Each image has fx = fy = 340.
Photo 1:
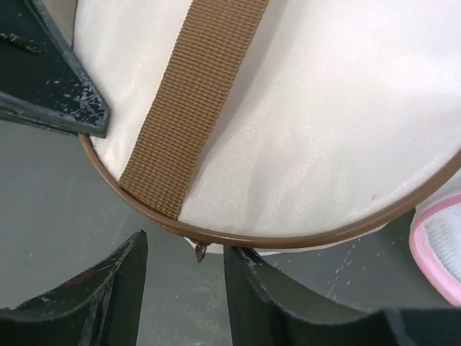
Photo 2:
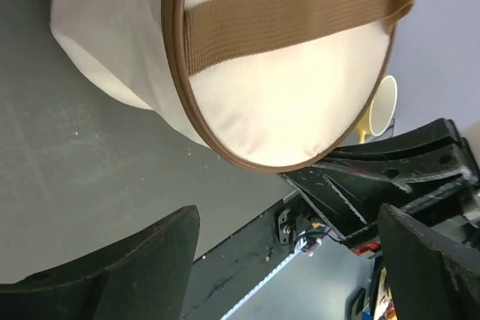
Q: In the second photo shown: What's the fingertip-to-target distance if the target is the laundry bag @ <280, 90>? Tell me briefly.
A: My estimate: 69 mm.
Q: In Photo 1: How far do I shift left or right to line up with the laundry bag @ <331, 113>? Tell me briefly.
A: Approximately 52 mm right.
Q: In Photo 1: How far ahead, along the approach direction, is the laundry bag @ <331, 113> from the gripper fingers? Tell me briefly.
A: 17 mm in the pointing direction.
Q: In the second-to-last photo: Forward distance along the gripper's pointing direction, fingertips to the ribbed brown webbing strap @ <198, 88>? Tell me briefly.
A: About 29 mm along the axis.
